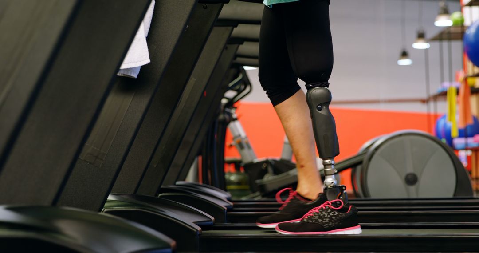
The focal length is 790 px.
### Tell me the distance between the camera and the athletic sneaker seen at (324, 220). In metres, please.
I'd say 2.47 m.

### How far back from the lens is the white shoe sole seen at (330, 232)? In metres, please.
Roughly 2.46 m from the viewpoint.

### The white shoe sole seen at (330, 232) is how far from the athletic sneaker seen at (324, 220)? In metres, please.
About 0.04 m.

### Which has more distance from the camera: the spot at pixel (100, 194) or the spot at pixel (50, 52)?
The spot at pixel (100, 194) is farther.

### How far away does the spot at pixel (308, 136) sit from the point where this was shot? In metres, please.
Looks like 2.65 m.

